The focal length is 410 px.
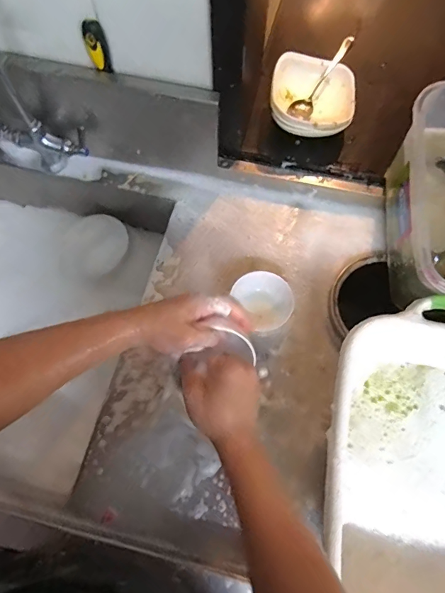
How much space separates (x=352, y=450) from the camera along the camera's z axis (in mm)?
585

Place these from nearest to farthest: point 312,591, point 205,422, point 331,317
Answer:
point 312,591, point 205,422, point 331,317

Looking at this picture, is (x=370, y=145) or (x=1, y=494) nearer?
(x=1, y=494)

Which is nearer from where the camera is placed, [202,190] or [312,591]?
[312,591]

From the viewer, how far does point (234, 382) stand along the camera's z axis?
0.47 meters

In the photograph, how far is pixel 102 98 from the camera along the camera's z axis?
2.408ft

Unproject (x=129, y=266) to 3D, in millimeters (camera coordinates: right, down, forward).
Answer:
(-207, -68, 912)

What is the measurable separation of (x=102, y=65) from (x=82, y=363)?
506mm

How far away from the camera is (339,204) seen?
80.1 centimetres

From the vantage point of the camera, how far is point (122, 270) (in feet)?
2.93

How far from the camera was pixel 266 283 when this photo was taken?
0.71 meters

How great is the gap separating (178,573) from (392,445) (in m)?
0.33

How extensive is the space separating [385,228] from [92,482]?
0.66 m

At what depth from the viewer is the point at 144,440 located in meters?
0.63

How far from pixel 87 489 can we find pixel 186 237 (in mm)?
454

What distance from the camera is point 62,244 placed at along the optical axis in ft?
3.09

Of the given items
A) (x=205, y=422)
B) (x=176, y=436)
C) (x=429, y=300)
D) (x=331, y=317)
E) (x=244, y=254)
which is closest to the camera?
(x=205, y=422)

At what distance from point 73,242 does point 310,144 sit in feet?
1.82

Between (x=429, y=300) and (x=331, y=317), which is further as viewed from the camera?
(x=331, y=317)

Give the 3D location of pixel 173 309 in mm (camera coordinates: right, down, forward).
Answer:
(-58, 16, 487)

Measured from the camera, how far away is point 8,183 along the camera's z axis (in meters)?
1.07

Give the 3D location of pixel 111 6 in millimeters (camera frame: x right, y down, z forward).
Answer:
(-172, -451, 637)

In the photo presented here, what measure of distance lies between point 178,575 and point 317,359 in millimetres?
372
